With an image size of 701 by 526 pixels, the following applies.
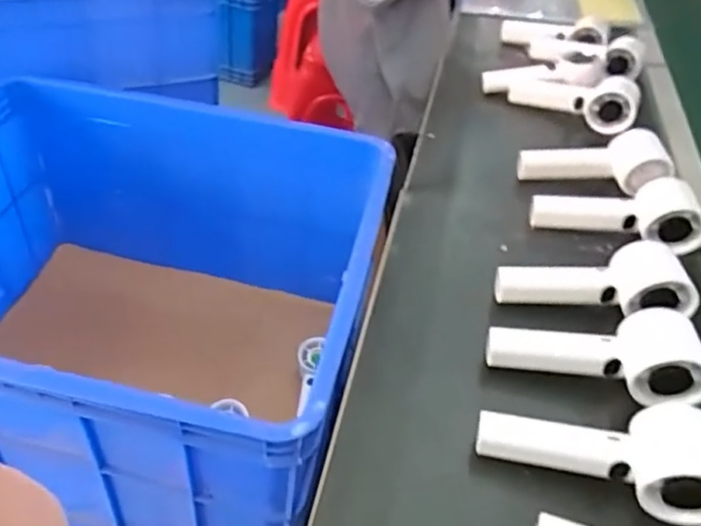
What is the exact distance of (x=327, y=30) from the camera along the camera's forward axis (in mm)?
1546

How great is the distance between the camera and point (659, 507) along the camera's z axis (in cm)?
42.8

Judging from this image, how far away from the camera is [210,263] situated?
110.5 cm

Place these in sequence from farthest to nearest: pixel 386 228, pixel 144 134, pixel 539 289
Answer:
1. pixel 144 134
2. pixel 386 228
3. pixel 539 289

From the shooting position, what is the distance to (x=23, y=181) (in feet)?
3.294

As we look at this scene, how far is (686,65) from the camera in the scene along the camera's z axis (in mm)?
1271

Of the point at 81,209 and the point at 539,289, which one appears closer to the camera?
the point at 539,289

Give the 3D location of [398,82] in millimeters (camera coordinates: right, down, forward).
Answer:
(113, -434, 1503)

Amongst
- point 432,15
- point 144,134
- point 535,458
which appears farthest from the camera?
point 432,15

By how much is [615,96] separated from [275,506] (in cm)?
65.3

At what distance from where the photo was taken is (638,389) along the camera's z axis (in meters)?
0.495

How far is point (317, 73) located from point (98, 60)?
31.89 inches

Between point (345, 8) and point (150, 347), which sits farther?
point (345, 8)

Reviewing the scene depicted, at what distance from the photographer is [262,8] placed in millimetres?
2429

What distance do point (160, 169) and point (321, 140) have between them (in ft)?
0.980

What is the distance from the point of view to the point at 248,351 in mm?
1022

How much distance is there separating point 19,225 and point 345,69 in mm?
881

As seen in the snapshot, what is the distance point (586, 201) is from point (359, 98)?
103.0cm

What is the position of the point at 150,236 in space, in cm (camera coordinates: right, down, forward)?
(-36.1, -4.8, 109.5)

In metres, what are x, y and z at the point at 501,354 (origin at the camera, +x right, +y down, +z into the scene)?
(0.119, 0.073, 0.503)

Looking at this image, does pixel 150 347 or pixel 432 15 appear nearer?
pixel 150 347

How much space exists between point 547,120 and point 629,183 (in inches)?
8.02

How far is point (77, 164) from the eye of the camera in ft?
3.280
